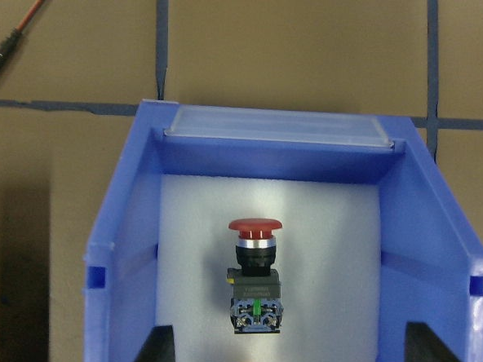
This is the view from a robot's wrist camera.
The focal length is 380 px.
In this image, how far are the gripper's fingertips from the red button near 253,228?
I estimate 10.8 cm.
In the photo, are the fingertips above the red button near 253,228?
No.
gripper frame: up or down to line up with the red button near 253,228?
Go up.
